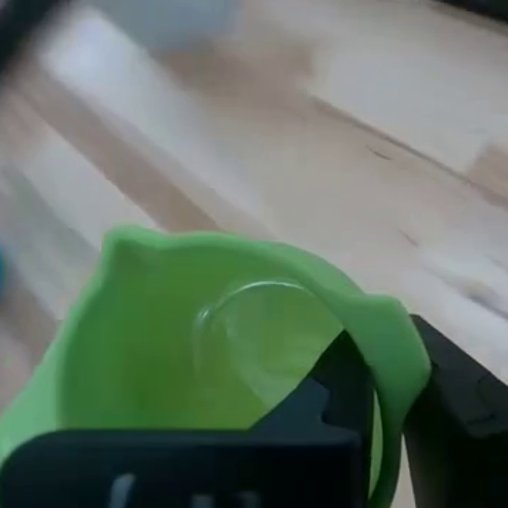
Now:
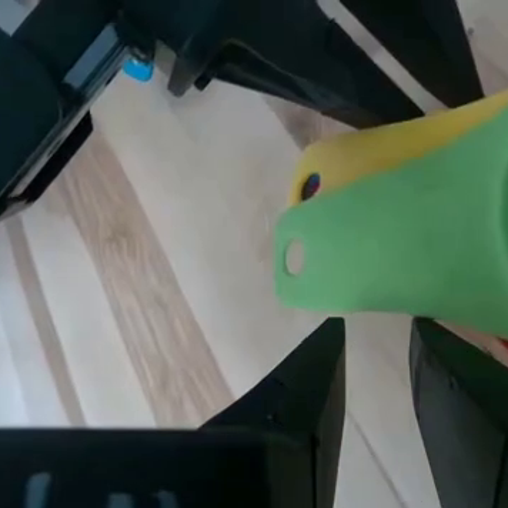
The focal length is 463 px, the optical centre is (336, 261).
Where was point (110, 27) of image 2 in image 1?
out of view
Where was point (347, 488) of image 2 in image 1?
out of view
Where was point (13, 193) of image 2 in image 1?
moved
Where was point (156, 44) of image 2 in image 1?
out of view
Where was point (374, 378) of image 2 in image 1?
out of view
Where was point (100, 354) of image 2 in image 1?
out of view
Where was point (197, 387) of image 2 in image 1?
out of view
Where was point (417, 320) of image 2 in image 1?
on the gripper
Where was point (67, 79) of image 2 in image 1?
moved
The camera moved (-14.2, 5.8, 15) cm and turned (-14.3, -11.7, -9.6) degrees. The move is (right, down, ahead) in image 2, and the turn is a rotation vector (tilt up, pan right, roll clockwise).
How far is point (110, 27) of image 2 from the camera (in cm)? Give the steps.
Same point in image 1: out of view, so can't triangulate
Estimated depth ≈ 9.8 cm
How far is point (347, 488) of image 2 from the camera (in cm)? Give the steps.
Same point in image 1: out of view, so can't triangulate
Estimated depth ≈ 16.8 cm
